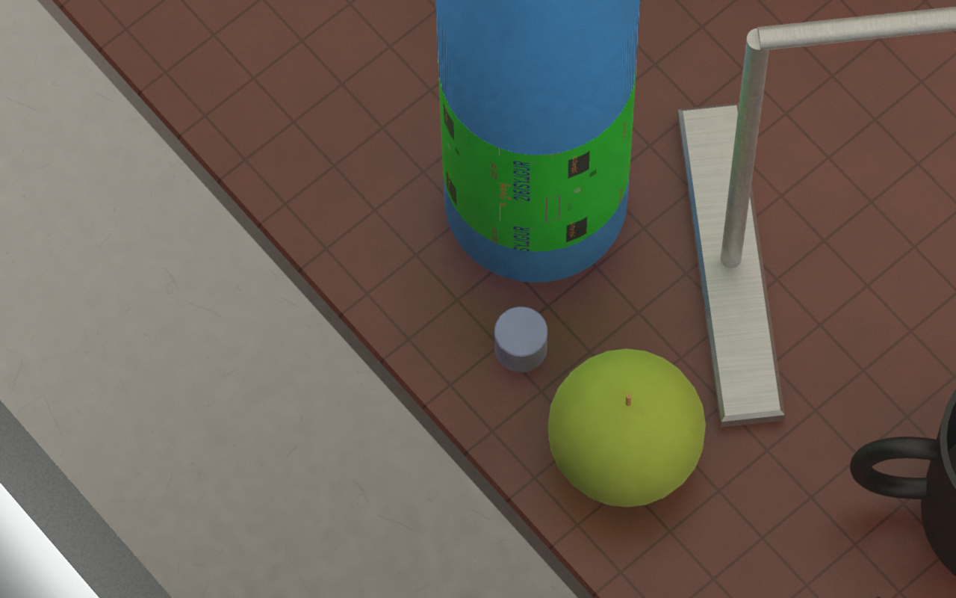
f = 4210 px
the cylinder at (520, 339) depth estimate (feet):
6.5
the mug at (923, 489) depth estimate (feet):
6.3
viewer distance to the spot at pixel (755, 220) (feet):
6.6
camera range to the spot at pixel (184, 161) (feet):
6.7
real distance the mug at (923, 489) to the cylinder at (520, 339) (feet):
0.7
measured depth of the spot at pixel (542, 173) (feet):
6.2
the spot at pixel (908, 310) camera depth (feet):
6.5
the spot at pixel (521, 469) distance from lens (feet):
6.5
